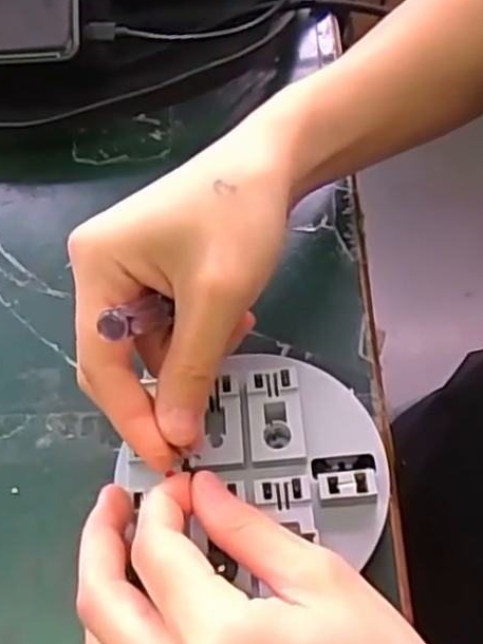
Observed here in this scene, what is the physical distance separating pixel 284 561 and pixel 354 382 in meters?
0.103

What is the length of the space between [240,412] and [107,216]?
94 millimetres

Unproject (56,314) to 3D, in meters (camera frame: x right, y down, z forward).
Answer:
(-0.088, -0.005, 0.335)

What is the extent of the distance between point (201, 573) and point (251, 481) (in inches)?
2.58

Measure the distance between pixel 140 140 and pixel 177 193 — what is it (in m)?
0.157

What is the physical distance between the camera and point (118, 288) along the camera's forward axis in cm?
23.9

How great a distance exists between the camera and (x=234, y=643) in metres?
0.189

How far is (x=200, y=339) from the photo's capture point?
0.790ft

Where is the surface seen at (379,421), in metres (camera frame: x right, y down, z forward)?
(0.058, 0.041, 0.302)

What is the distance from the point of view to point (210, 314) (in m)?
0.239

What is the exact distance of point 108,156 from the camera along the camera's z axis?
387mm

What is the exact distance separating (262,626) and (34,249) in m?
0.230

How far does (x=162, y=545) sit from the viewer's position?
0.216 meters

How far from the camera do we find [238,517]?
23.7cm

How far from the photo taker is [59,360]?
1.066 ft

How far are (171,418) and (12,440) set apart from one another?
9.9 centimetres

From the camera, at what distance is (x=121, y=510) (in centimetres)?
25.2

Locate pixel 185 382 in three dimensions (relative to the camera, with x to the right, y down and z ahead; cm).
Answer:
(-1.9, 2.0, 24.4)
